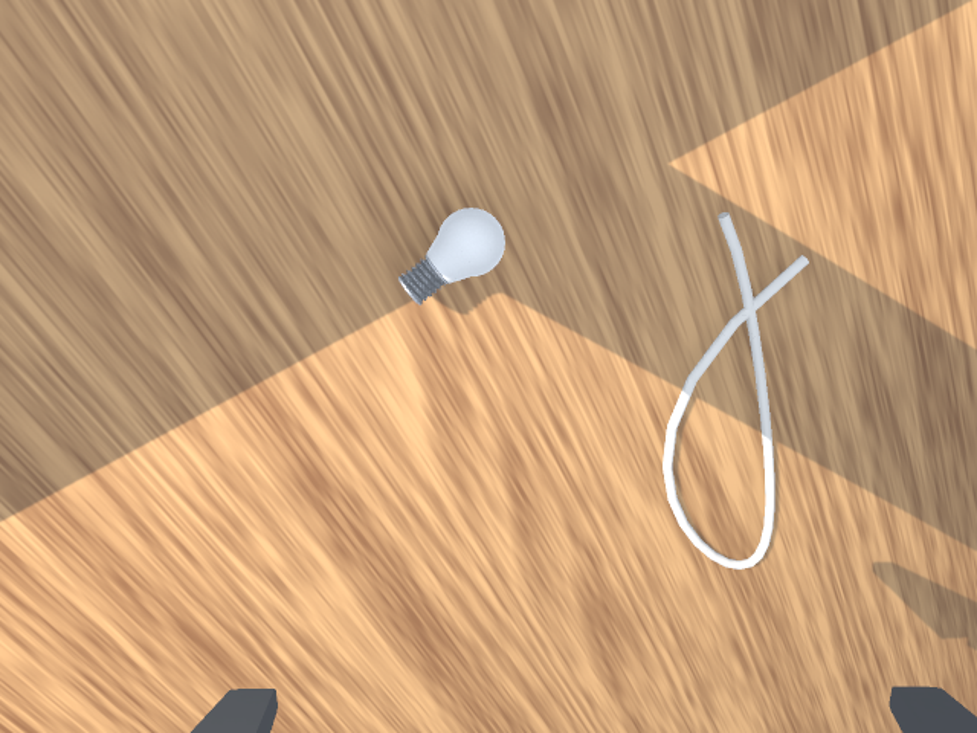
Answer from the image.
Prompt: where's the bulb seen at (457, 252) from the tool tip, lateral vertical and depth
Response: Left: 29 mm, up: 28 mm, forward: 190 mm

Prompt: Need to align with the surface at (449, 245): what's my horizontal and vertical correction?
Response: Left: 32 mm, up: 30 mm

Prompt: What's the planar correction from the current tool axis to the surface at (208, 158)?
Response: Left: 115 mm, up: 61 mm

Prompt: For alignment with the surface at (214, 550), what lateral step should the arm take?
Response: Left: 137 mm

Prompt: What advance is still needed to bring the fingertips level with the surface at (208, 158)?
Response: 188 mm

